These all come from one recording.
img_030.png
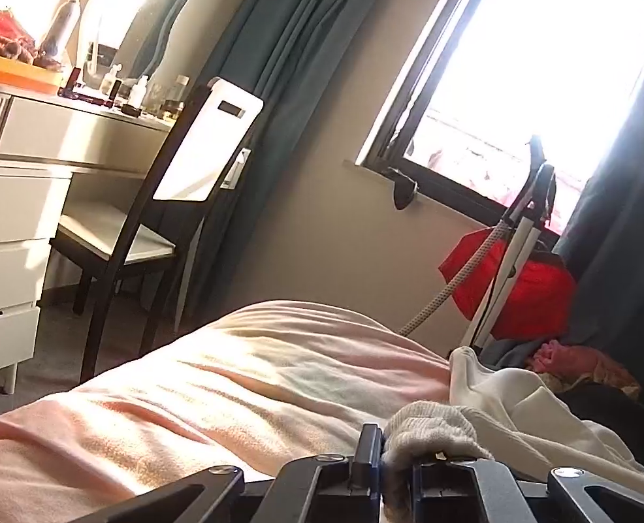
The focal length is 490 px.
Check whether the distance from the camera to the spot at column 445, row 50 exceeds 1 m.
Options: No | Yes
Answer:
Yes
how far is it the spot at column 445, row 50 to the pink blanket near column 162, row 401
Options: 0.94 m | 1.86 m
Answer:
1.86 m
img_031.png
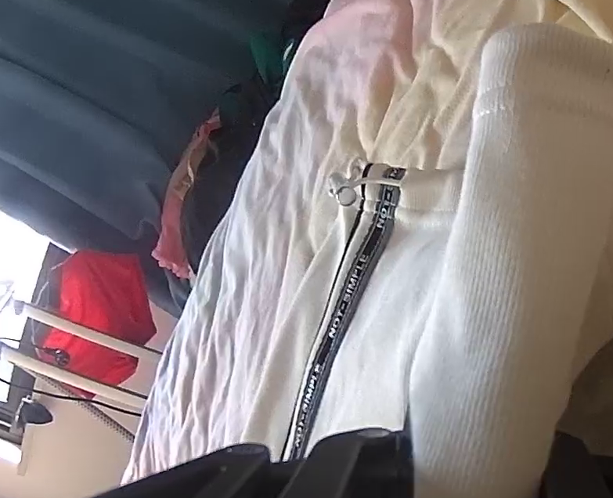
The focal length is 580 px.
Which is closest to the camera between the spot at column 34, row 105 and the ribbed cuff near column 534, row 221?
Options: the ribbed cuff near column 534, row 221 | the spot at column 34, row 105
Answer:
the ribbed cuff near column 534, row 221
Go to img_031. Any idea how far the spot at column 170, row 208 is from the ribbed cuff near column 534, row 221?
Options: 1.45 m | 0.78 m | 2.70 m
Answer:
1.45 m
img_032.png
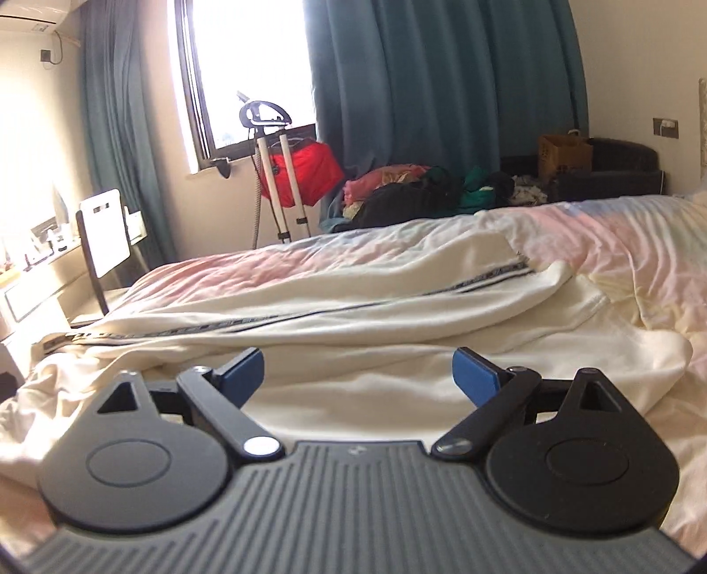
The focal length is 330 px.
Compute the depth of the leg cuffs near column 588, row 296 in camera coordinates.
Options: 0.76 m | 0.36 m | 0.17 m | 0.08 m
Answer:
0.36 m
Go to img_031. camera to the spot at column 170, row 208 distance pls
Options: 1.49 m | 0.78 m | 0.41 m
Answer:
1.49 m
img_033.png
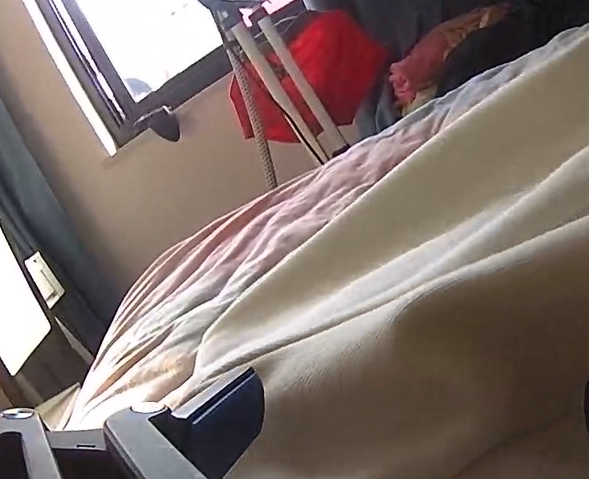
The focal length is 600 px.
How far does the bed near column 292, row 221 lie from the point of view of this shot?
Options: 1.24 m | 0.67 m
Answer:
0.67 m
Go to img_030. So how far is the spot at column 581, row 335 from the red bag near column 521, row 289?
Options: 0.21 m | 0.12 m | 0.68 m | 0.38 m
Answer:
0.38 m
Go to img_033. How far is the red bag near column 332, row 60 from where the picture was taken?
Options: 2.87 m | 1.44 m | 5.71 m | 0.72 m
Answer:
1.44 m
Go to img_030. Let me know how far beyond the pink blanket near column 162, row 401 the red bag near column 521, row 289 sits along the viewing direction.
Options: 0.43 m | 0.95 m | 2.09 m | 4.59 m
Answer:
0.95 m
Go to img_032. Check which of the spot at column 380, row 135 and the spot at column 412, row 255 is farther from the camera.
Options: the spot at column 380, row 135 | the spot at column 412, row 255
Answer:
the spot at column 380, row 135
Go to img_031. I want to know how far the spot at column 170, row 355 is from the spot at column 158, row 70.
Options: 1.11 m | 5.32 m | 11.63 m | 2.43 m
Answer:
1.11 m
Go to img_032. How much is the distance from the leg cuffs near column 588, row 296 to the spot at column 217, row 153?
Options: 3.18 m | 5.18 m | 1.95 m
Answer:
1.95 m
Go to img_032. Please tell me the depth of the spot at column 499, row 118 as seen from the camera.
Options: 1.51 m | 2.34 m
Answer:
1.51 m
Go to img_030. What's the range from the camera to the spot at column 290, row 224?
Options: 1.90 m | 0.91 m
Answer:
1.90 m
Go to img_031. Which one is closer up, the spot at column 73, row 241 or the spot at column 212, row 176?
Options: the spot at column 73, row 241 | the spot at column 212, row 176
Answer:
the spot at column 212, row 176
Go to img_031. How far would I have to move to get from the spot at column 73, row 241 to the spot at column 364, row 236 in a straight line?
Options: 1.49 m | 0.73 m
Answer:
1.49 m
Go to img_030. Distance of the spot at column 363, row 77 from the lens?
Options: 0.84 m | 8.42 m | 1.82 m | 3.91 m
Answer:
1.82 m
